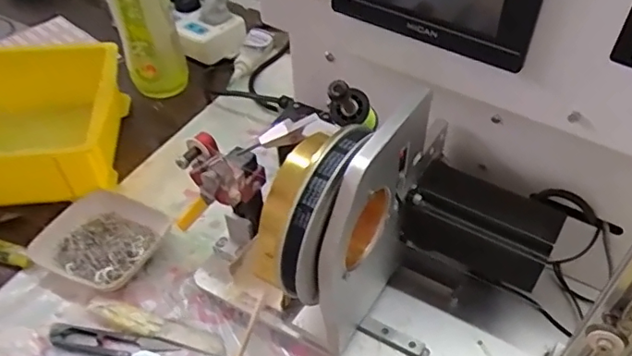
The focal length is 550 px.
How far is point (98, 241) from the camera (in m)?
0.499
